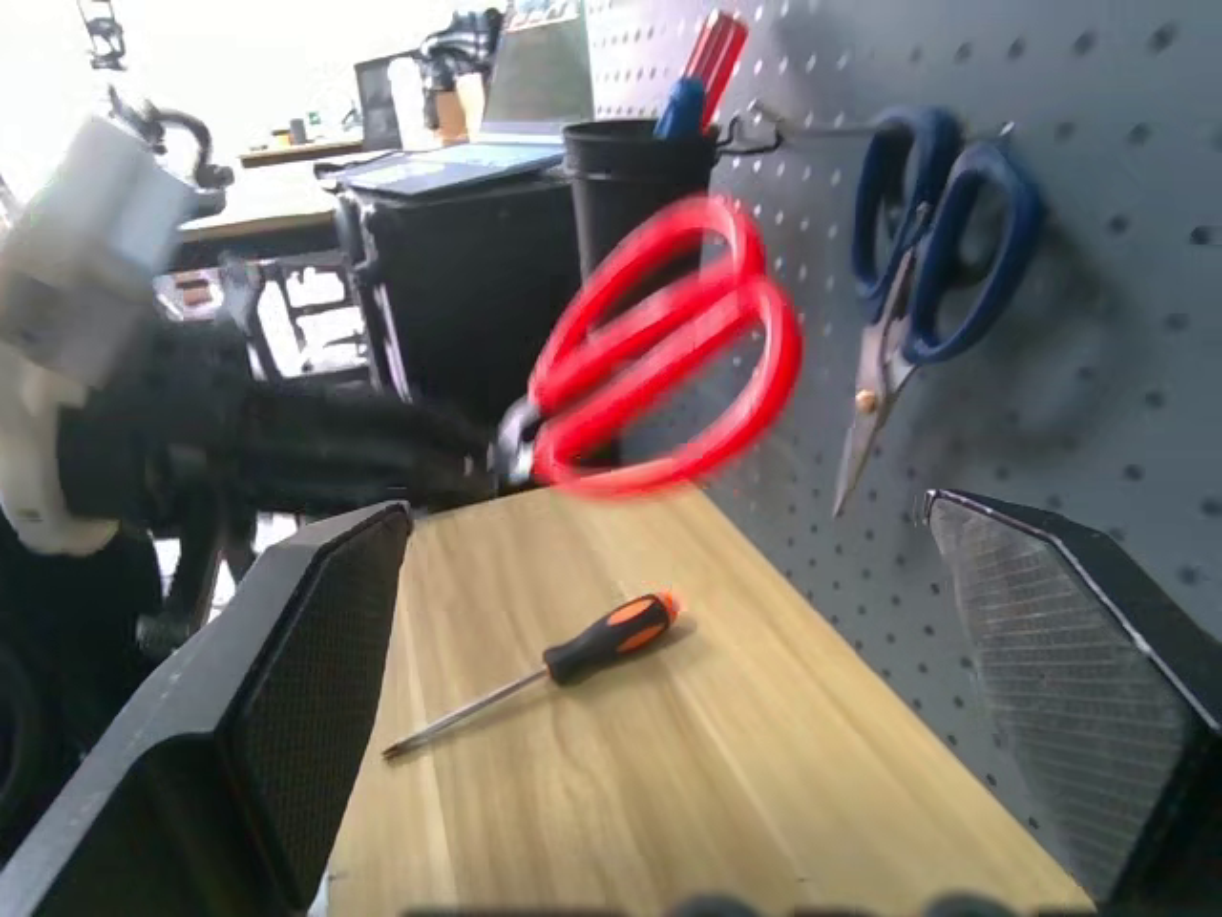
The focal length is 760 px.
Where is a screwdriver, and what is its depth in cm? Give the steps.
Location: (642, 619)
Edges: (384, 750), (676, 604)
Span in pixels = sqrt((676 - 384)^2 + (750 - 604)^2) = 326 px
True span ≈ 17.2 cm
Distance = focal length * true span / span in pixels = 760 * 17.2 / 326 = 40.1 cm
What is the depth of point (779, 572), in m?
0.47
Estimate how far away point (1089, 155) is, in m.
0.22
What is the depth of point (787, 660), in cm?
40.8
